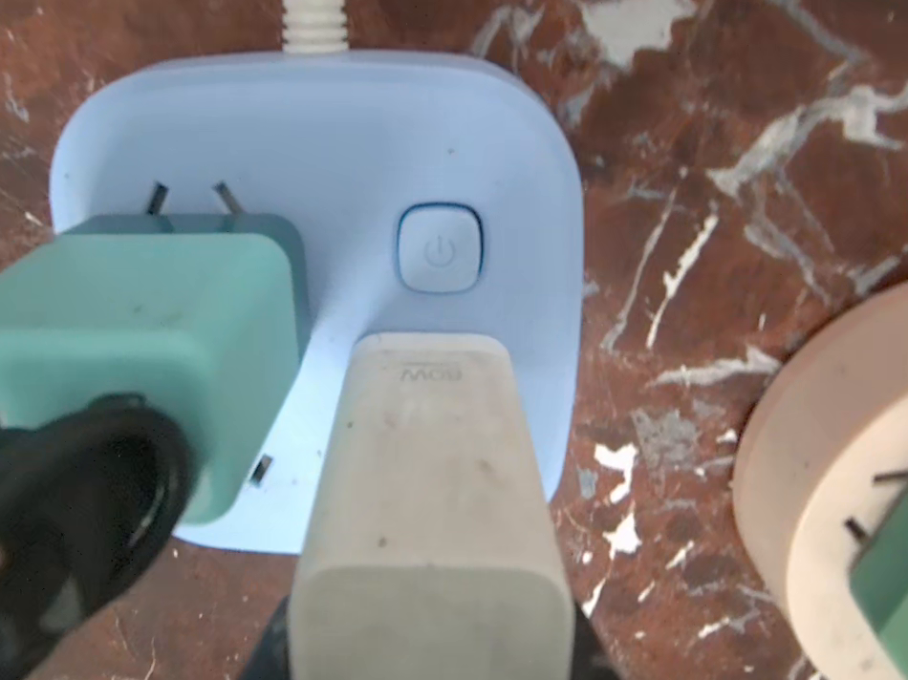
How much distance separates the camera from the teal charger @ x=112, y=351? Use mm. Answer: The depth is 74mm.
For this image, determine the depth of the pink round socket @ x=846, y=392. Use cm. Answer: About 13.6cm.
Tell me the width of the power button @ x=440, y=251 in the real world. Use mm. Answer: About 15mm across.
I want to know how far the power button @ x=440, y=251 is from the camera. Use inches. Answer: Somewhere near 4.5in.
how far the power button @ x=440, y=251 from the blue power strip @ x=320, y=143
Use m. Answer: Looks like 0.027m.
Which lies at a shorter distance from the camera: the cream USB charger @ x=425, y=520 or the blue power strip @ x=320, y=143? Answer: Pretty sure it's the cream USB charger.
